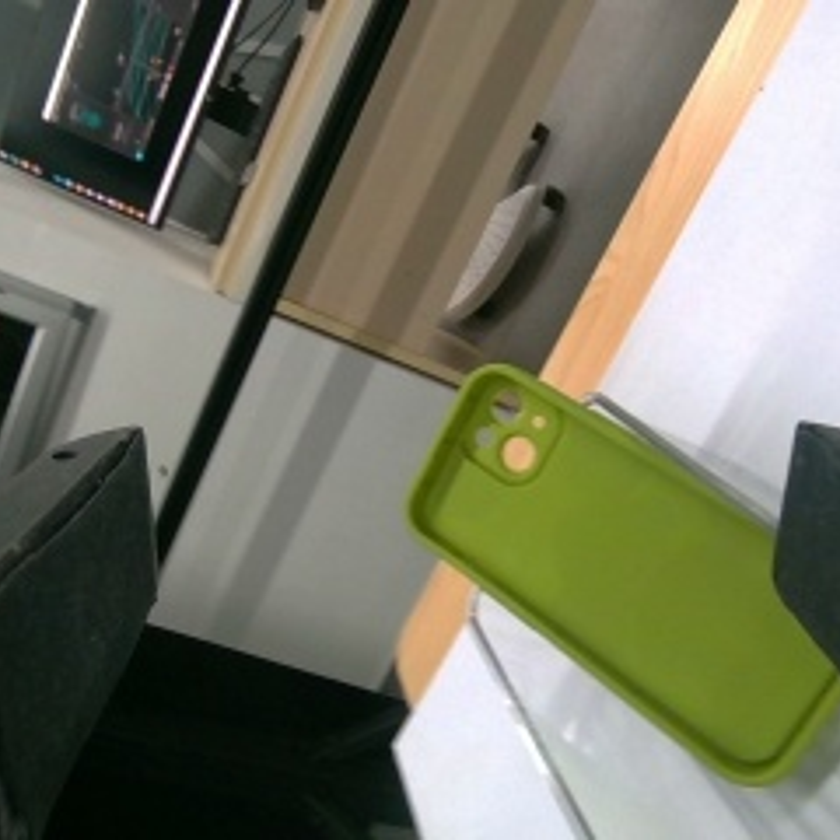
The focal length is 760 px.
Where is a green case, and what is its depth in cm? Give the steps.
Pixel: (568, 516)
Endpoints: (448, 421), (827, 716)
Span in pixels = sqrt((827 - 448)^2 + (716 - 421)^2) = 480 px
Real span: about 15.3 cm
Distance = focal length * real span / span in pixels = 760 * 15.3 / 480 = 24.2 cm
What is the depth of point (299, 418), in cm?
145.8
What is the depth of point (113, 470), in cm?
8.6
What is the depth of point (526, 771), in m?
0.342
